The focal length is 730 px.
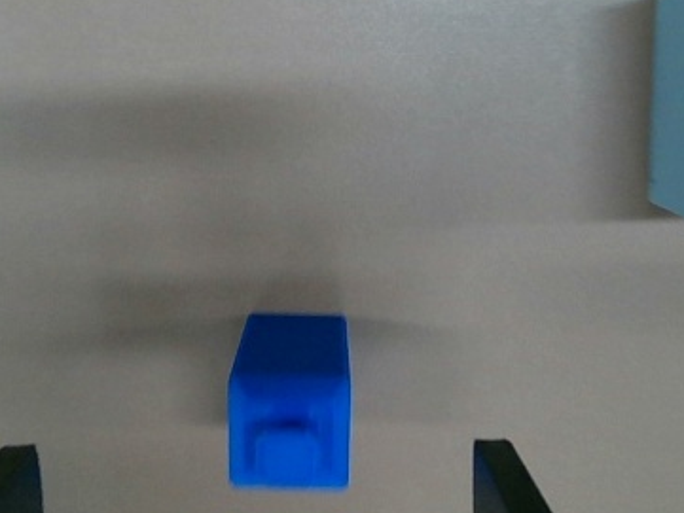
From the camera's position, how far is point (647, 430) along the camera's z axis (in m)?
0.356

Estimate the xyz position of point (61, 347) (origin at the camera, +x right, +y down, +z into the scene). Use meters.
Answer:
(-0.131, 0.042, 0.339)

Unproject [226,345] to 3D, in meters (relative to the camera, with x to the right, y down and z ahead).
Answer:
(-0.053, 0.041, 0.340)

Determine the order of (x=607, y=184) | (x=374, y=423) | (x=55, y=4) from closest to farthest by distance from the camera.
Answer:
1. (x=55, y=4)
2. (x=607, y=184)
3. (x=374, y=423)

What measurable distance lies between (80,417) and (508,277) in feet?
0.690

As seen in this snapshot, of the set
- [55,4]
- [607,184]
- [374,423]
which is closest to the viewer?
[55,4]

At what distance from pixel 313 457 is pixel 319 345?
0.152 ft

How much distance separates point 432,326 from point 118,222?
5.91 inches

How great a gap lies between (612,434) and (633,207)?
0.357 ft

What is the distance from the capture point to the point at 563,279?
336 millimetres

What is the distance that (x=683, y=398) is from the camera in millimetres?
352

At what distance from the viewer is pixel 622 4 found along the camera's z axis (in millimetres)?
305

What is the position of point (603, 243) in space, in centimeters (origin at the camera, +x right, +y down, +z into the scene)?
(11.7, -0.6, 33.2)

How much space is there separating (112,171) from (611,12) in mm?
227

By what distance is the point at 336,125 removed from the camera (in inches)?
12.43

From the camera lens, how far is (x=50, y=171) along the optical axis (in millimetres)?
318

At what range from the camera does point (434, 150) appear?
1.048 feet

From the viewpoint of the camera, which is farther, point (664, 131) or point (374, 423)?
point (374, 423)

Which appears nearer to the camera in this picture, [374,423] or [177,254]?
[177,254]

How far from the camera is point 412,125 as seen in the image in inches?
12.46

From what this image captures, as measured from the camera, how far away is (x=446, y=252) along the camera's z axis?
0.331 metres

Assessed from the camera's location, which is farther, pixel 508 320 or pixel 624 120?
pixel 508 320

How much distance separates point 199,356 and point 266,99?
12.3 cm
